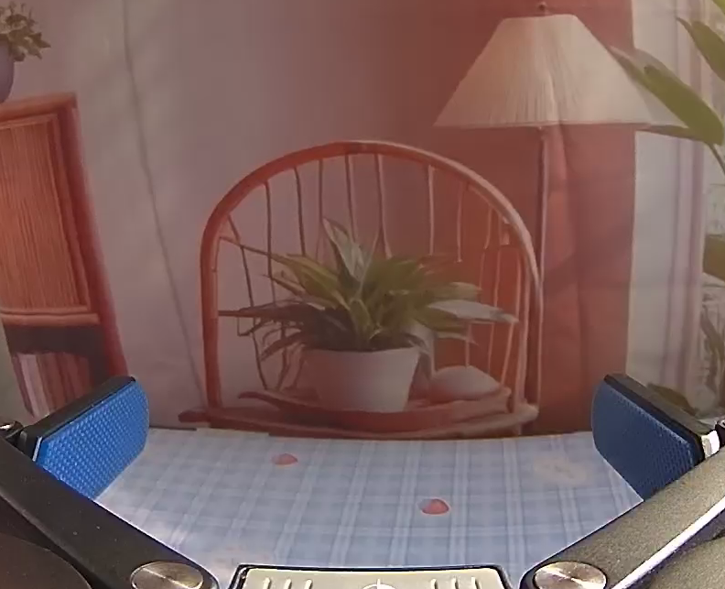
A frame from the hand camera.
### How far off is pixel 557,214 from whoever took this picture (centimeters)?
about 76.2 cm

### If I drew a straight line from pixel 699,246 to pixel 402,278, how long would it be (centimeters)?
about 36.5 cm

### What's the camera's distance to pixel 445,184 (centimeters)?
about 76.1 cm

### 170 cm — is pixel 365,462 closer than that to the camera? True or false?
true

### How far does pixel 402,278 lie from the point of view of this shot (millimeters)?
about 809 mm

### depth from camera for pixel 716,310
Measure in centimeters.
about 78.1 cm

